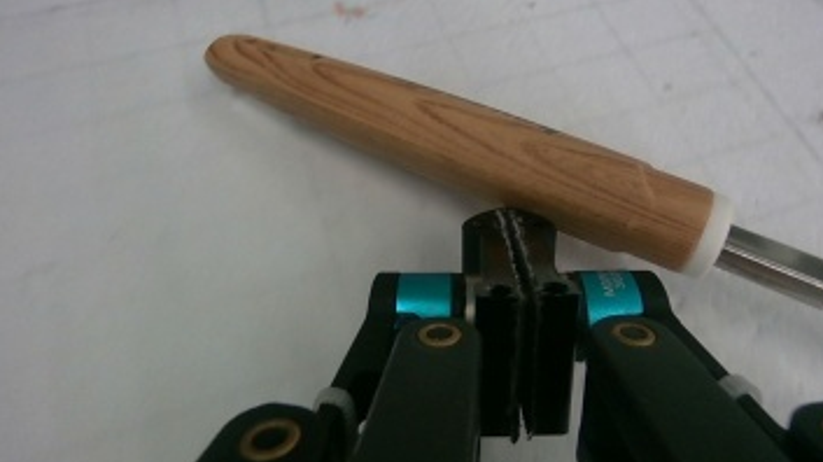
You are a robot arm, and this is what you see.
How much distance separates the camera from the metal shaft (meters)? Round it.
0.11 meters
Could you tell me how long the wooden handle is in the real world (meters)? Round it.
0.13 meters
